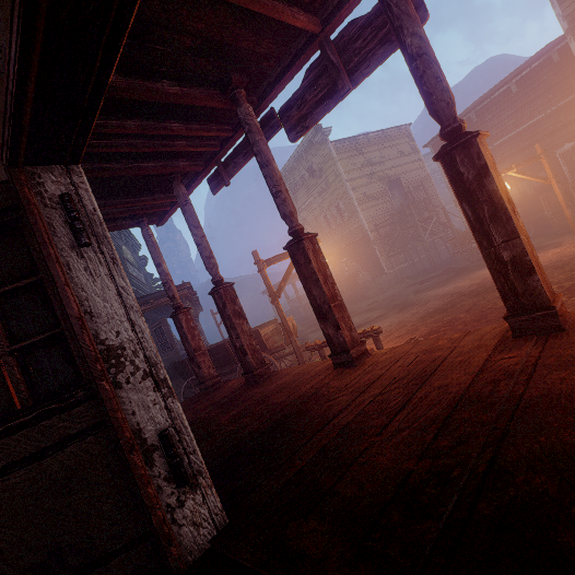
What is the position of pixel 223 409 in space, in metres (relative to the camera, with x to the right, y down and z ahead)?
(-0.86, 1.64, 4.68)

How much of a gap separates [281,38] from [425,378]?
4024mm

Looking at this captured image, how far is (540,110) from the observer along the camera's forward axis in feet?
51.0

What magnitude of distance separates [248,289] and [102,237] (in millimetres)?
67250

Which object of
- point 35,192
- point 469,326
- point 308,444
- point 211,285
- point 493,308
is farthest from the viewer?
point 211,285

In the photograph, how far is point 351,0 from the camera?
3676 mm

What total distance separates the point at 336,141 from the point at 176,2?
2395cm

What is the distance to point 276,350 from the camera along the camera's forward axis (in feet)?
28.7

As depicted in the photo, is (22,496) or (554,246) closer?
(22,496)

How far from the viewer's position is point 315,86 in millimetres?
4341

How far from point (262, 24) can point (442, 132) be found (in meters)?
2.35

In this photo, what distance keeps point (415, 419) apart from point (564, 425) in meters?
0.79

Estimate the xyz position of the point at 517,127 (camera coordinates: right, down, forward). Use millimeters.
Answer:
(10746, -7477, 16523)

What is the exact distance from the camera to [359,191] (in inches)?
1001

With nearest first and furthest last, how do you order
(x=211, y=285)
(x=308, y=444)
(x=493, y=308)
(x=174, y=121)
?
(x=308, y=444), (x=174, y=121), (x=493, y=308), (x=211, y=285)

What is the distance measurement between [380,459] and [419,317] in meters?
9.06

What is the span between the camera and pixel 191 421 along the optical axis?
4.80m

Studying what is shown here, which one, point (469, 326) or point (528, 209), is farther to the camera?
point (528, 209)

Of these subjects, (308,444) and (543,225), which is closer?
(308,444)

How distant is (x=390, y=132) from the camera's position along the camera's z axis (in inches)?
1089

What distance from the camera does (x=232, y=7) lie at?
3.41m

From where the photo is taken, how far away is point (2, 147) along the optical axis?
68.2 inches

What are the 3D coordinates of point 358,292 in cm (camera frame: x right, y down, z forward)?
(457, 34, 2281)
